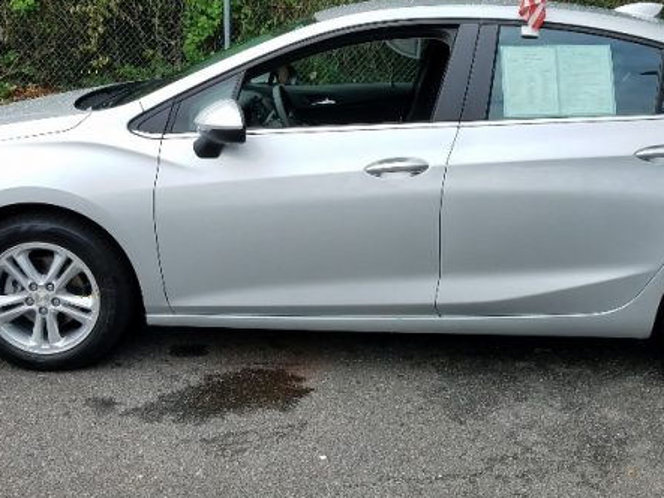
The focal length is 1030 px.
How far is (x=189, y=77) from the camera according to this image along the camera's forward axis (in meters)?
4.60

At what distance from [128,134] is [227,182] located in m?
0.50

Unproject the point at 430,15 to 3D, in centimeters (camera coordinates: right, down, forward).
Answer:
(44, -104, 456)

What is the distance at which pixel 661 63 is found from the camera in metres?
4.42

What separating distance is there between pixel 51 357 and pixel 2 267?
445 mm

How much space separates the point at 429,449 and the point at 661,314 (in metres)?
1.31

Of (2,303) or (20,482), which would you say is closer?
(20,482)

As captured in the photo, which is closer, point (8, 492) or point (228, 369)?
point (8, 492)

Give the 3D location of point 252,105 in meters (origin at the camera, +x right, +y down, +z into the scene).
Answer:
(-0.36, -0.64, 4.63)

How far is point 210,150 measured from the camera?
439 cm

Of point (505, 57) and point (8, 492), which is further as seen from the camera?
point (505, 57)

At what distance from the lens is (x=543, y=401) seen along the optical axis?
4384 mm

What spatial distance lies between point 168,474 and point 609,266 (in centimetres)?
202

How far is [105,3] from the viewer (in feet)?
37.9

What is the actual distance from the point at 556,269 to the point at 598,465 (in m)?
0.92

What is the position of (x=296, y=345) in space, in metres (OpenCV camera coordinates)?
(-0.17, 0.46, 4.98)

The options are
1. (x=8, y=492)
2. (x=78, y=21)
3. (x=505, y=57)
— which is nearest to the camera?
(x=8, y=492)

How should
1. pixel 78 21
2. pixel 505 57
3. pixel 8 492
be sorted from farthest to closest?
pixel 78 21 → pixel 505 57 → pixel 8 492

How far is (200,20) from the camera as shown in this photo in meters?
11.4

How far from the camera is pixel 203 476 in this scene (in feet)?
12.2

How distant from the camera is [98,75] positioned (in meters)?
11.8

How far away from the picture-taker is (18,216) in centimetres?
452

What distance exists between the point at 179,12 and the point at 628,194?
8.21 metres
